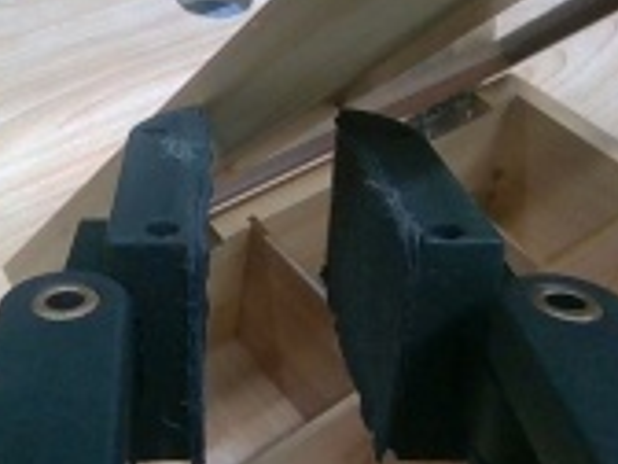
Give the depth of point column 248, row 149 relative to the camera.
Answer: 12.7 centimeters
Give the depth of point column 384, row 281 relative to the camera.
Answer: 8.5 centimeters
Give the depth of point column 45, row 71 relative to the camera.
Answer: 42.6 centimeters
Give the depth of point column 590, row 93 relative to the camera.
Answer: 47.9 centimeters
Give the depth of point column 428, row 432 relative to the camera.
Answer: 8.5 centimeters
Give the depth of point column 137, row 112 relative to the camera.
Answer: 41.5 centimeters
